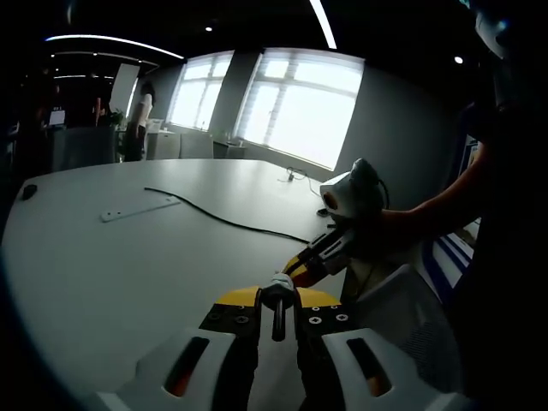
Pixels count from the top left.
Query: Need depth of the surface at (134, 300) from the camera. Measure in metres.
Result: 0.2 m, roughly.
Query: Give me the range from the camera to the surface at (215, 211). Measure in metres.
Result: The surface at (215, 211) sits about 0.6 m away.
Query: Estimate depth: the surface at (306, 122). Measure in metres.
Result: I'd estimate 2.4 m.
